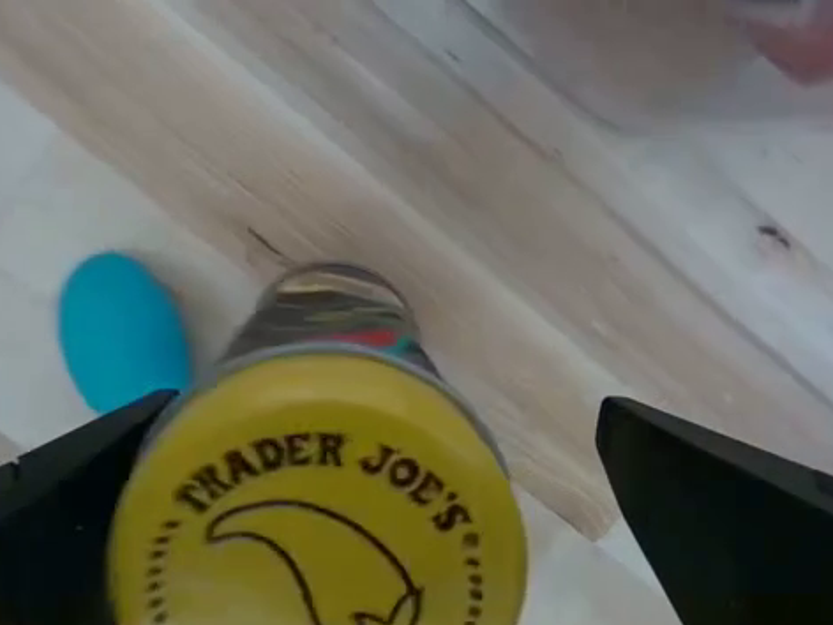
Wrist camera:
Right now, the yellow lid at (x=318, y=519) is 5.0 centimetres from the gripper tips.
